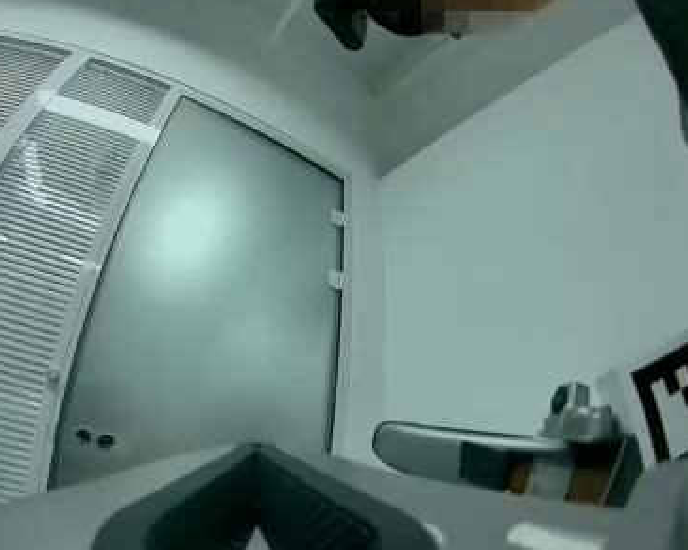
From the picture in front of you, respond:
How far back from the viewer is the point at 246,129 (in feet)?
3.595

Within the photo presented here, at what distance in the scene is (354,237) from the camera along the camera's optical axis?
1262mm

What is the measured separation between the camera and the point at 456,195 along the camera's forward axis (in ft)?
3.772

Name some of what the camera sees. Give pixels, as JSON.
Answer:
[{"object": "glass door", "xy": [206, 301]}]

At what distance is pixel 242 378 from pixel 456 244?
879 millimetres

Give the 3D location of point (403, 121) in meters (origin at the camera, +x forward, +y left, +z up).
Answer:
(1.640, -0.375, 0.886)

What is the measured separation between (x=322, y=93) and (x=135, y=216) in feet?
4.534

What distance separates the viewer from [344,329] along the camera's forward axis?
1052 millimetres

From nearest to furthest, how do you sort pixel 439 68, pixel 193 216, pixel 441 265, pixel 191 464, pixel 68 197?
1. pixel 191 464
2. pixel 68 197
3. pixel 193 216
4. pixel 441 265
5. pixel 439 68

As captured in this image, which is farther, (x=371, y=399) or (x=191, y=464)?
(x=371, y=399)

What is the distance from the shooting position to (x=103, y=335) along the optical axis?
51.4 cm

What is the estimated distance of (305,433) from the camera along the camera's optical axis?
822mm

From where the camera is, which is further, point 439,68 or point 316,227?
point 439,68

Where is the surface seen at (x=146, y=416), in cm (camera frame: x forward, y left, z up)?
(52.5, 46.6, -34.7)

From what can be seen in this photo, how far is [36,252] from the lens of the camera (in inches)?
17.21

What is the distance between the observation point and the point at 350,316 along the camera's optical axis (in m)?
1.082

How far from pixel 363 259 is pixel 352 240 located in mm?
94

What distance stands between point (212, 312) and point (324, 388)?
0.460 metres
